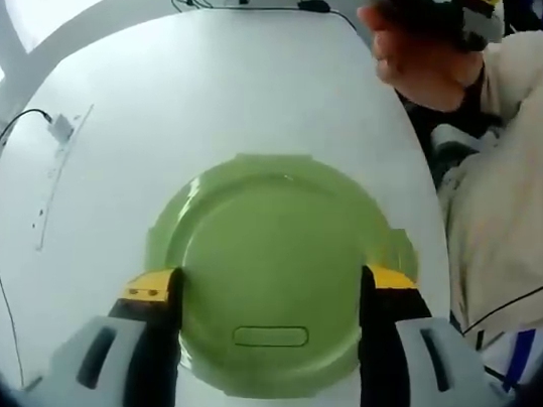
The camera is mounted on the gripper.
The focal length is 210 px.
Seen from the camera, the point at [169, 293] lies at a depth of 0.087 meters.
Ranking the point at [114, 171] and the point at [335, 72] by depth, the farther comes out as the point at [335, 72].
The camera is separated from the point at [326, 146] by 0.237 meters.
The range from the camera to the point at [211, 102] is 0.261 meters.
The distance between the lens and the point at [222, 27] is 0.359 meters.
From the point at [211, 102] to the point at [185, 169] it is 0.109 meters.
